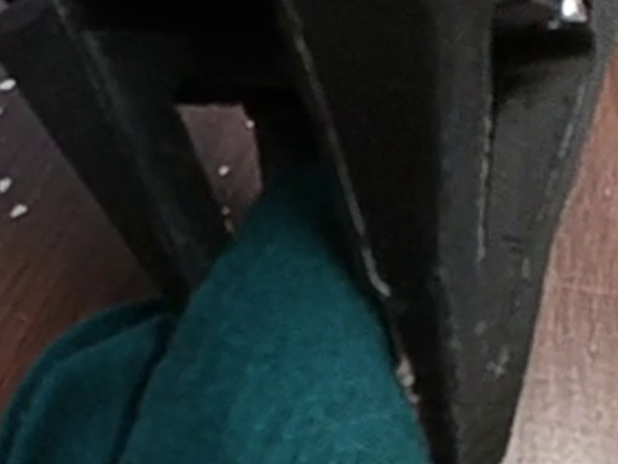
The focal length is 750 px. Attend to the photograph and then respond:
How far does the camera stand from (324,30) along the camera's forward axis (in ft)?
0.233

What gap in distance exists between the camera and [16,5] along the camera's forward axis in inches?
3.79

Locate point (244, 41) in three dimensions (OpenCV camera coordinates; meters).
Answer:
(-0.010, -0.030, 0.114)

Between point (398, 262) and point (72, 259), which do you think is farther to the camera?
point (72, 259)

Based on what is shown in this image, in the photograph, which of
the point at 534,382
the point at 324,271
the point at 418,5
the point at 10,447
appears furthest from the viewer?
the point at 534,382

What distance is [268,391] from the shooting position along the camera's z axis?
0.246ft

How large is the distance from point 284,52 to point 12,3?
0.044 metres

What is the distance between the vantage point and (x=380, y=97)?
7.2cm

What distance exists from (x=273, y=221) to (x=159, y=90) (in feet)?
0.078

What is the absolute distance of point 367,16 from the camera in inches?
2.70

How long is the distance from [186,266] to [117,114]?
22 mm

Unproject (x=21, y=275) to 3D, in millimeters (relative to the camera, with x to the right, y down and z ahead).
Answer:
(-57, 8, 141)

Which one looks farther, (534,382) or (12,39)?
(534,382)

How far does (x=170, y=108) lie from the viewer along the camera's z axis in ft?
0.325

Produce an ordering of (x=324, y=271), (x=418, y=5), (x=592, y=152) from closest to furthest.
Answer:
(x=418, y=5) < (x=324, y=271) < (x=592, y=152)

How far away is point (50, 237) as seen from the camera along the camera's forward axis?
5.85 inches

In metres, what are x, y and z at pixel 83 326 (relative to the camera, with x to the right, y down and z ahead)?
(-0.037, 0.015, 0.119)

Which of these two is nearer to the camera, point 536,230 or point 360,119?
point 360,119

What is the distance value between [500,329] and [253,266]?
0.032 meters

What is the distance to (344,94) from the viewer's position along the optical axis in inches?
2.88

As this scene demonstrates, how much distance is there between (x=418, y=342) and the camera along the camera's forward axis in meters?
0.082
